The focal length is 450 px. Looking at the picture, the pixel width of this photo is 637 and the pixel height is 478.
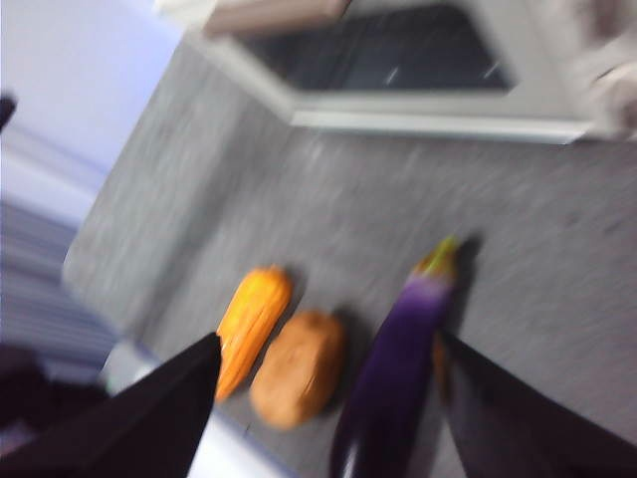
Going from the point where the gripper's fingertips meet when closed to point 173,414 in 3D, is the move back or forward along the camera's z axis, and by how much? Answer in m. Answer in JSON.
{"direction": "back", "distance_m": 0.030}

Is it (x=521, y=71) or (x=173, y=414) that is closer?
(x=173, y=414)

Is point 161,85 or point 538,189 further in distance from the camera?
point 161,85

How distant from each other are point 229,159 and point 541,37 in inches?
16.82

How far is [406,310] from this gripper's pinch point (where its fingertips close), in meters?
0.199

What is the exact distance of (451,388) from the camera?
0.348 feet

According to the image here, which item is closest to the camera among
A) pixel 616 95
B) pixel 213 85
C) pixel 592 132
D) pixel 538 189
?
pixel 616 95

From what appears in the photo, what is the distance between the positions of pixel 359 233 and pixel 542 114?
175 millimetres

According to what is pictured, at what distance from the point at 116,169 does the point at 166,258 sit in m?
0.302

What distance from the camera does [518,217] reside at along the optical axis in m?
0.324

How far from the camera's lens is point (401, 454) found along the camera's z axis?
0.289 meters

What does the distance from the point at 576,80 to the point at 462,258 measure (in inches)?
5.53

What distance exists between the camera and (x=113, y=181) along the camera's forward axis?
0.789 meters

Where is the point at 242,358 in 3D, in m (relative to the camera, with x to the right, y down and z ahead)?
(-0.075, 0.109, 0.403)

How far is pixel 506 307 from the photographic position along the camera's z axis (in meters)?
0.305

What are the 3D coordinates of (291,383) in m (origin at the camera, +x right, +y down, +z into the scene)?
(-0.026, 0.108, 0.332)

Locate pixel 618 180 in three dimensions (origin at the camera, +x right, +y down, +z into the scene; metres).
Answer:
(0.190, -0.037, 0.293)

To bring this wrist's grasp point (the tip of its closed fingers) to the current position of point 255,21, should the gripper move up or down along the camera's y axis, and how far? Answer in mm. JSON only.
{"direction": "up", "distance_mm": 162}

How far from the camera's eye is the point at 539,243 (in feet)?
1.008

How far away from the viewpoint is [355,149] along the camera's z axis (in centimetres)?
45.0

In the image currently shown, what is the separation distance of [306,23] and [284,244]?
24.7 centimetres

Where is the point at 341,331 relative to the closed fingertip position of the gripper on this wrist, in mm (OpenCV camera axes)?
(11, 45, 233)

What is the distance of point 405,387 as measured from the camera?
29.4cm

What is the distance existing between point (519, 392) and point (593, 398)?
21.6 centimetres

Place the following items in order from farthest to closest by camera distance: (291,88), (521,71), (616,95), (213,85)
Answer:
(213,85), (291,88), (521,71), (616,95)

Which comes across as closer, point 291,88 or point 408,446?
point 408,446

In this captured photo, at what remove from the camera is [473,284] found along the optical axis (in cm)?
32.5
